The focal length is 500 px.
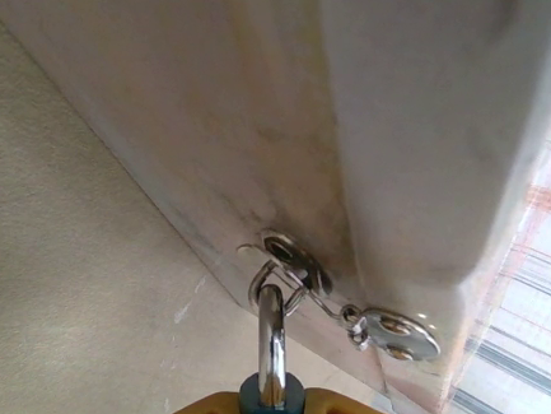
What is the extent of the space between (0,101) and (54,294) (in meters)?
0.049

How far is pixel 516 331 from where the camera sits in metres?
0.653

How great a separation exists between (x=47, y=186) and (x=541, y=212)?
2.351ft

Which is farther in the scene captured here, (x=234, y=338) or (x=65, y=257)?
(x=234, y=338)

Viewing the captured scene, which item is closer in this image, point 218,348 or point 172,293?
point 172,293

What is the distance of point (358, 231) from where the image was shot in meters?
0.065

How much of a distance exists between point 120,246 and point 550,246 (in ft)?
2.238

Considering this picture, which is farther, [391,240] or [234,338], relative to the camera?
[234,338]

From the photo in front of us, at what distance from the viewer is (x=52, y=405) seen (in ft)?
0.434

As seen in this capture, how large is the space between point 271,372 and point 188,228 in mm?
61

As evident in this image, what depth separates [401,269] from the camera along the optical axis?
0.066 meters

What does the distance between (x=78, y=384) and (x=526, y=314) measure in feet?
2.149

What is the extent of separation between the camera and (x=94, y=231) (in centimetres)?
12.0

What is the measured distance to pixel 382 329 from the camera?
3.26 inches

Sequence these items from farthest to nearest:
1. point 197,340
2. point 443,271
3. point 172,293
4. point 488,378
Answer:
point 488,378 > point 197,340 > point 172,293 > point 443,271

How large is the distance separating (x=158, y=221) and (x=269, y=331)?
7.1cm

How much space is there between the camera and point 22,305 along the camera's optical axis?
11.1cm

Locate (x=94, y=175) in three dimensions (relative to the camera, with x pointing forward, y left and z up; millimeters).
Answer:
(113, 41, 7)

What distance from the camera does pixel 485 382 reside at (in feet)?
2.123

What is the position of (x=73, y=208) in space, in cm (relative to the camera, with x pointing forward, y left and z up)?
(11.2, 4.6, 0.0)

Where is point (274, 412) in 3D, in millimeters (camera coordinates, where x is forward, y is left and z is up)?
(75, 0, -31)

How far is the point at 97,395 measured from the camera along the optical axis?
0.483ft

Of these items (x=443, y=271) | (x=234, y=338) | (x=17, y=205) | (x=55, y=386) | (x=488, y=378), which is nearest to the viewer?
(x=443, y=271)
